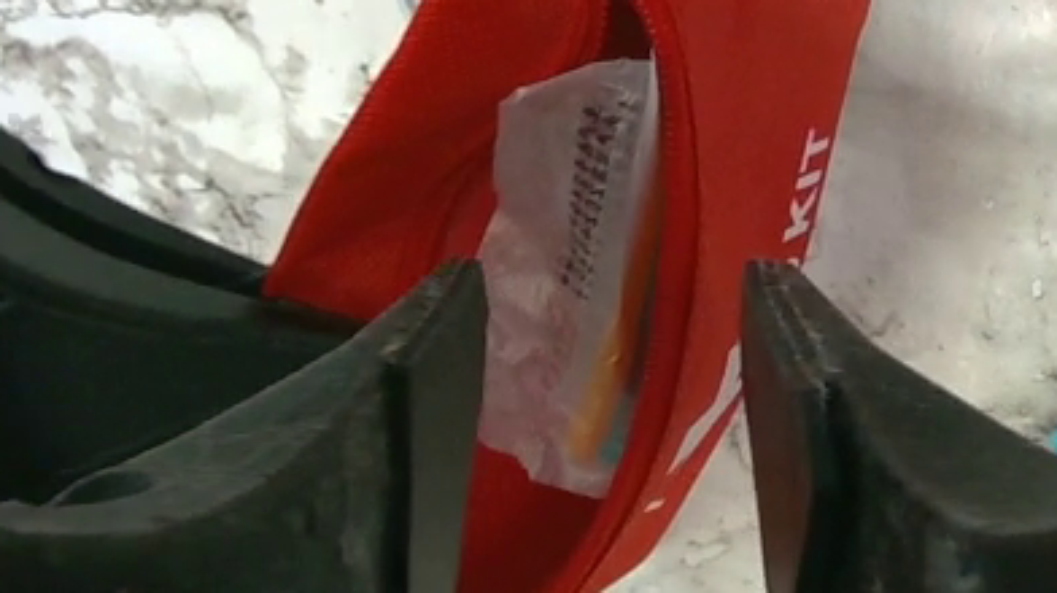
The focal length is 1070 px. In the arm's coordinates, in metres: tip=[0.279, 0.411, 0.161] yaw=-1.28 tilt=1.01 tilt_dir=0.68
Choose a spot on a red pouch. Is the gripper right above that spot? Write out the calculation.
Red pouch: pixel (748, 30)
Spot straight below the gripper: (686, 267)
Error right in the picture ≈ 0.002 m
Error up in the picture ≈ 0.039 m
Picture right, in the arm's axes = (cos(yaw), sin(yaw)) = (cos(-1.28), sin(-1.28)) = (0.287, -0.958)
Picture up, in the arm's axes = (-sin(yaw), cos(yaw)) = (0.958, 0.287)
Move = error right × picture right + error up × picture up = 0.002 × (0.287, -0.958) + 0.039 × (0.958, 0.287) = (0.038, 0.009) m
Target = tip + move = (0.279, 0.411) + (0.038, 0.009) = (0.317, 0.420) m
Distance to move = √(0.038² + 0.009²) = 0.039 m
Lined up (within 0.02 m)? 0.039 ≥ 0.02, so no
